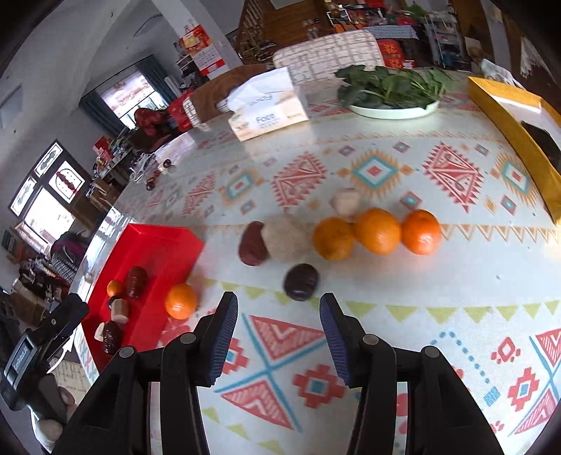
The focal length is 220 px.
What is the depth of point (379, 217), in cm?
13.8
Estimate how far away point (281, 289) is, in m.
0.18
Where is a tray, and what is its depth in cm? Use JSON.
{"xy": [154, 242], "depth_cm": 32.2}
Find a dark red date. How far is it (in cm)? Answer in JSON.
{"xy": [251, 243], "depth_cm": 18.9}
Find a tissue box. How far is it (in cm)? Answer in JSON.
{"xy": [267, 112], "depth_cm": 32.5}
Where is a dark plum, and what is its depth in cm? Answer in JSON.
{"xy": [301, 282], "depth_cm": 15.2}
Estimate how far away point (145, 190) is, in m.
0.55
